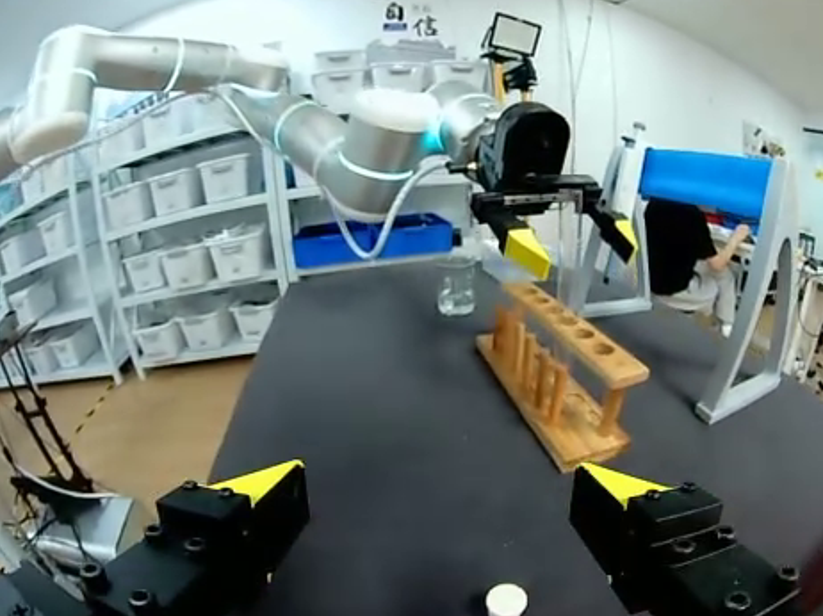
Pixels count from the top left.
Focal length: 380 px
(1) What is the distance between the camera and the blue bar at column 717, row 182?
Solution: That's 11.9 inches.
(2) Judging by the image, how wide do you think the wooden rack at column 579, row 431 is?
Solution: Looks like 4.1 inches.
